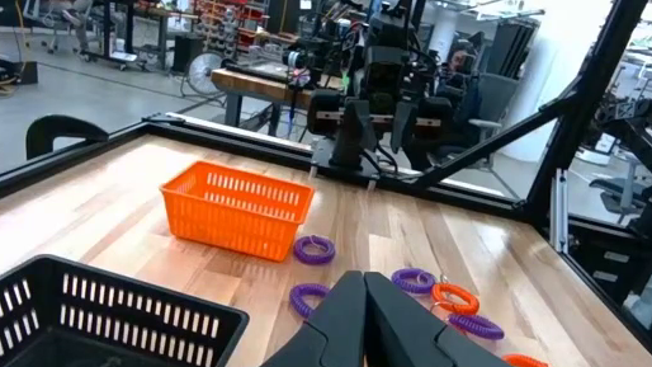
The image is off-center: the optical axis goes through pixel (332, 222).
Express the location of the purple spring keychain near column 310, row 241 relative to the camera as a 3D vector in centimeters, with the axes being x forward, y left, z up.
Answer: (50.7, 2.6, -2.4)
